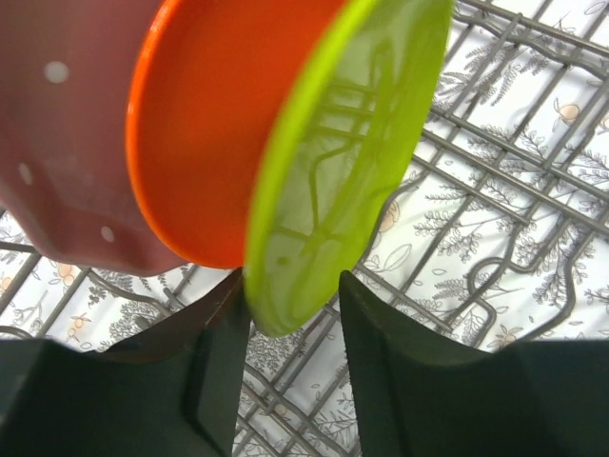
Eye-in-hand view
Work out whether pixel (68, 120) or pixel (260, 437) is the more distant one. -> Pixel (260, 437) lies farther out.
How far back is pixel (290, 316) relative to pixel (328, 133), as seen by the camera? -> Pixel (290, 316) is farther by 0.9 inches.
I'd like the distance from the camera to pixel (16, 336). -> About 11.2 inches from the camera.
What's the distance from my viewpoint to pixel (338, 188)? -> About 6.3 inches from the camera.
distance pixel (338, 188) and pixel (290, 316) -> Just about 2.3 inches.
Report the depth value at pixel (66, 227). -> I'd estimate 4.9 inches.
In three-dimensional space, how far apart are pixel (328, 133) and pixel (260, 437)? -> The distance is about 7.1 inches.
